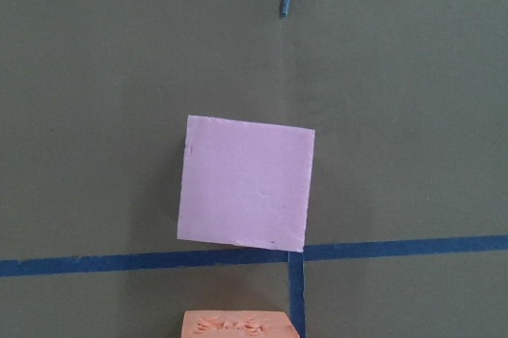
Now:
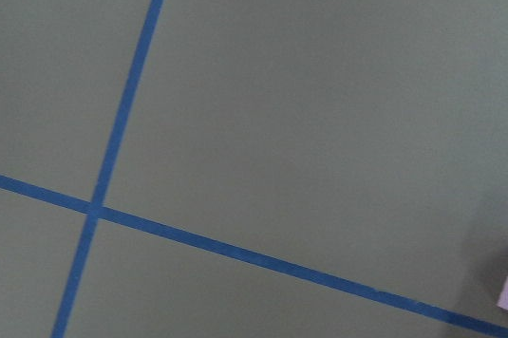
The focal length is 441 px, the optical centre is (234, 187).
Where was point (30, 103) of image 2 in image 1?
out of view
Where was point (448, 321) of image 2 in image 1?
[126, 268]
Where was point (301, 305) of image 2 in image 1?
out of view
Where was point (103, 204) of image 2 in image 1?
out of view
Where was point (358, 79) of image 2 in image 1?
out of view
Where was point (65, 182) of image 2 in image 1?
out of view
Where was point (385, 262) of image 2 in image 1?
[18, 220]
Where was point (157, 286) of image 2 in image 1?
out of view
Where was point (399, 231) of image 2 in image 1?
[24, 173]
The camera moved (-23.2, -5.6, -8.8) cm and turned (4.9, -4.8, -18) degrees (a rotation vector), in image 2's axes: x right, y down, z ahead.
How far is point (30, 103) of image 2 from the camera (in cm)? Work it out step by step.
In image 1: out of view, so can't triangulate
Depth ≈ 36.3 cm
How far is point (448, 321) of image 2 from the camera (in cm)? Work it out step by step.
In image 1: (126, 268)
Lens distortion: small
With the camera's turn undone = (126, 268) rotated by (-4.9, 4.8, 18) degrees = (137, 273)
Shift in x = 137 − 448 = -311 px
Pixels from centre = 137 − 234 = -97 px
Depth = (focal length × move right − pixels from centre × move ahead) ÷ shift = (441 × (-23.2) − (-97) × (-8.8)) ÷ (-311) = (-10231.2 − 853.6) ÷ (-311) = -11084.8 ÷ (-311) = 35.6 cm
